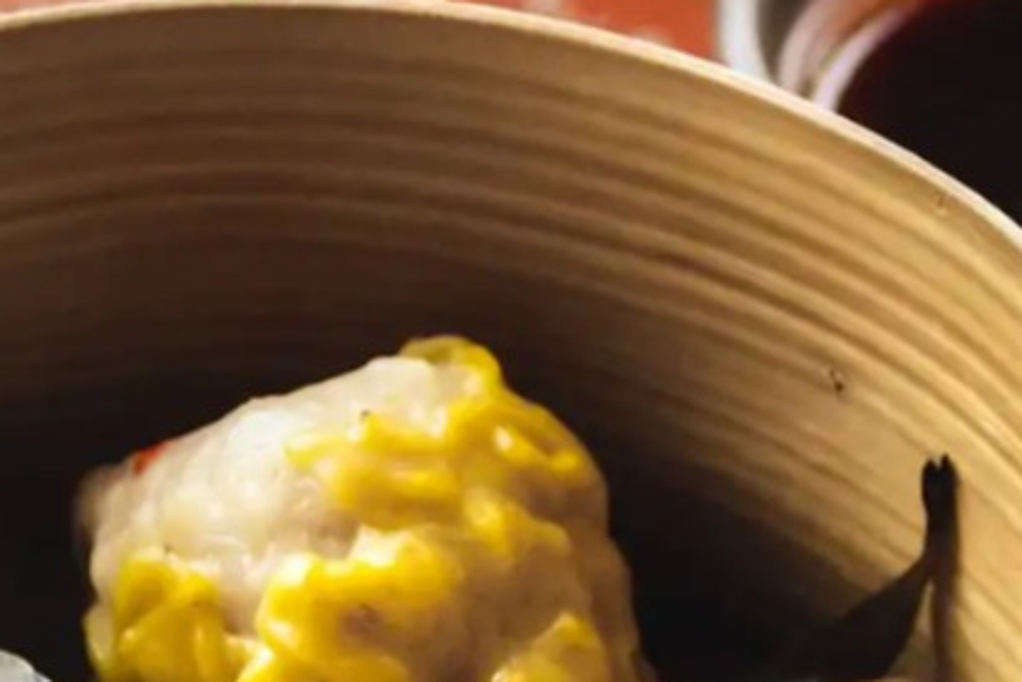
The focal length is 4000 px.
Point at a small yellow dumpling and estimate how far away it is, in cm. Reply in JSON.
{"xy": [368, 618], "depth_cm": 27.4}
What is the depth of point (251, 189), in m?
0.294
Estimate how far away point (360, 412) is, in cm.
28.0
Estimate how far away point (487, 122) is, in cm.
28.7
